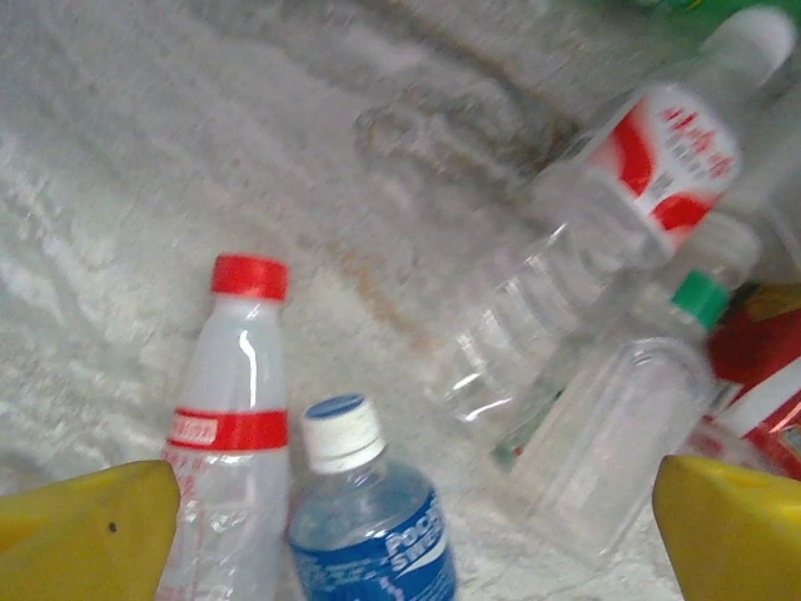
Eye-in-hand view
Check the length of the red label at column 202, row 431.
4 cm
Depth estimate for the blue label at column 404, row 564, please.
18 cm
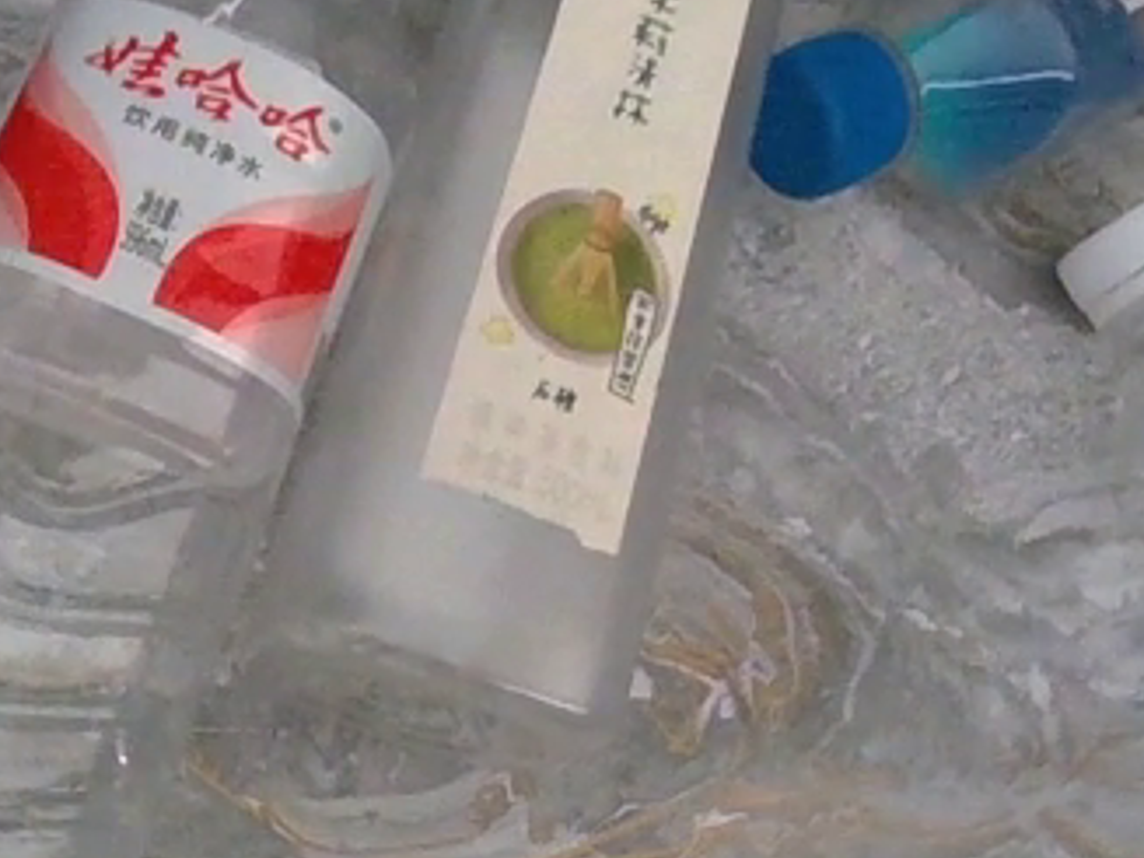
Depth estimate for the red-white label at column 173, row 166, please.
20 cm
